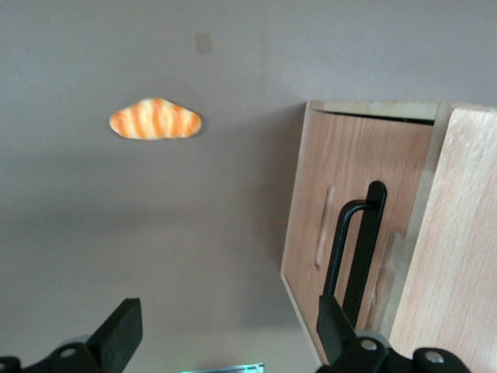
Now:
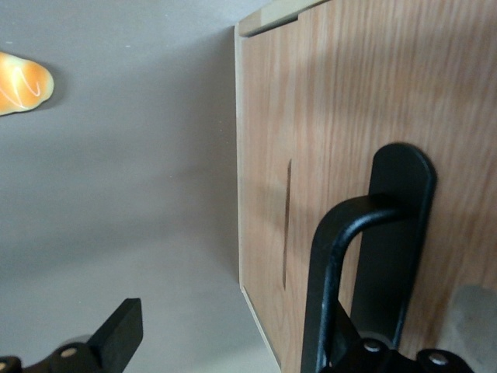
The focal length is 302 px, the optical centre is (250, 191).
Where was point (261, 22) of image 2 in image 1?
[323, 108]
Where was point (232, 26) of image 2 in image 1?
[305, 102]
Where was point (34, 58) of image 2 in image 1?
[194, 111]
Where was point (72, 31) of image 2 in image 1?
[216, 98]
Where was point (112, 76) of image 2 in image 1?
[231, 124]
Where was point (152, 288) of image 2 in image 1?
[223, 262]
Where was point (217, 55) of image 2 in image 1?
[293, 118]
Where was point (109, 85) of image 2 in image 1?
[228, 129]
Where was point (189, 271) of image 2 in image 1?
[249, 255]
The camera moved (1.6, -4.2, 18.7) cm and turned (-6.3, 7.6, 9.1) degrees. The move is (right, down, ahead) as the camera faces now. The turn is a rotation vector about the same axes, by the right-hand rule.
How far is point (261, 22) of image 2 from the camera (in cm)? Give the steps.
In image 1: (323, 108)
Lens distortion: small
Without the rotation = (323, 108) rotated by (6.3, -7.6, -9.1) degrees = (267, 66)
Disparity in y = 66 − 22 = 44 px
Pixels from centre = 66 − 191 = -125 px
Depth = (focal length × move down − pixels from centre × move ahead) / disparity = (302 × (-4.2) − (-125) × 18.7) / 44 = (-1268.4 − (-2337.5)) / 44 = 1069.1 / 44 = 24.3 cm
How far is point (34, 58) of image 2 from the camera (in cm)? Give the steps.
In image 1: (194, 111)
Lens distortion: small
Without the rotation = (194, 111) rotated by (6.3, -7.6, -9.1) degrees = (133, 85)
Disparity in x = 133 − 34 = 99 px
Pixels from centre = 133 − 250 = -117 px
Depth = (focal length × move right − pixels from centre × move ahead) / disparity = (302 × 1.6 − (-117) × 18.7) / 99 = (483.2 − (-2187.9)) / 99 = 2671.1 / 99 = 27.0 cm
